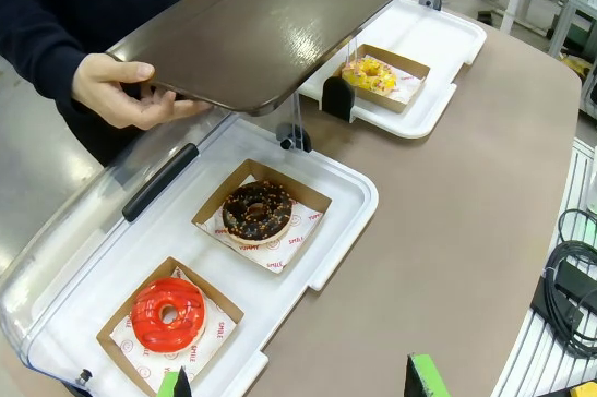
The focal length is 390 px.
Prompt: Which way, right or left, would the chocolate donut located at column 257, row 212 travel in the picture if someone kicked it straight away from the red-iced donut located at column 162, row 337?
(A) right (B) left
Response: A

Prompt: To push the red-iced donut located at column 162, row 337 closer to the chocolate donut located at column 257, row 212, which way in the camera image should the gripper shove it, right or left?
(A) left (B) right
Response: B

